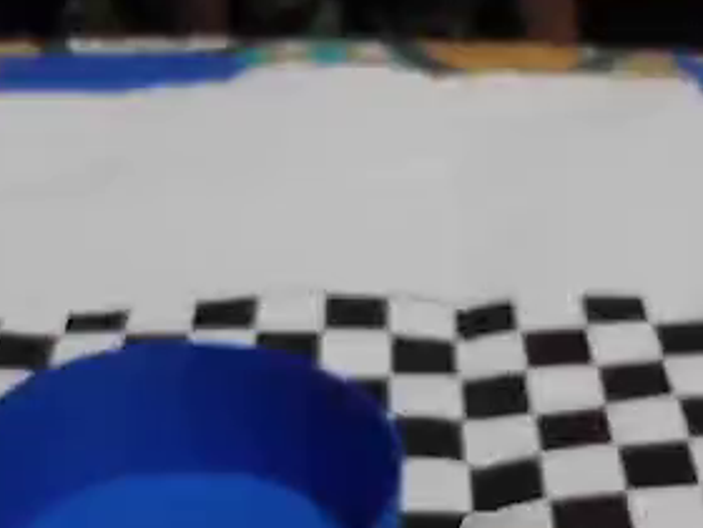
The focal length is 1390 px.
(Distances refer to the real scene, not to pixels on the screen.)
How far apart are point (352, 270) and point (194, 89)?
0.170 m

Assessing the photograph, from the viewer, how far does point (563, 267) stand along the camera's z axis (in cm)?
44.6

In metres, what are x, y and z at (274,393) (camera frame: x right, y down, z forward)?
(-0.019, 0.032, 0.341)

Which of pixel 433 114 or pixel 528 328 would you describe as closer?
pixel 528 328

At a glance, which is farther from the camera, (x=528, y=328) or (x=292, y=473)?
(x=528, y=328)

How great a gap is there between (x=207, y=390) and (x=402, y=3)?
750 mm

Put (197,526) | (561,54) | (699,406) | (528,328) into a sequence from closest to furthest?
(197,526) < (699,406) < (528,328) < (561,54)

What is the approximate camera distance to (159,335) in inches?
16.32

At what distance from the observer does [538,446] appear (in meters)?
0.365

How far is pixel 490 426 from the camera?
0.377 meters

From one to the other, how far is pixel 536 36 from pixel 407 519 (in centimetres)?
39.9

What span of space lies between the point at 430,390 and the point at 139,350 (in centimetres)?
9.3

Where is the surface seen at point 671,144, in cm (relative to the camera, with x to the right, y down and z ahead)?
(12.7, -4.8, 53.6)

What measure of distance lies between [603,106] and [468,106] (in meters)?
0.058

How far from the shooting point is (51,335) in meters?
0.415

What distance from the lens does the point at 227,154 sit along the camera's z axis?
522 mm

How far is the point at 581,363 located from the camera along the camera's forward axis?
0.398 meters

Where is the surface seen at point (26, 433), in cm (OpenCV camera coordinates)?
(-7.9, 4.1, 32.7)

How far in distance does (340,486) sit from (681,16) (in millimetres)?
811

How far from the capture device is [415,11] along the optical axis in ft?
3.473

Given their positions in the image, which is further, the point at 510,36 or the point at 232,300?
the point at 510,36

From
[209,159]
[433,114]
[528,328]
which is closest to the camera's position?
[528,328]

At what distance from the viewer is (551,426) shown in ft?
1.221
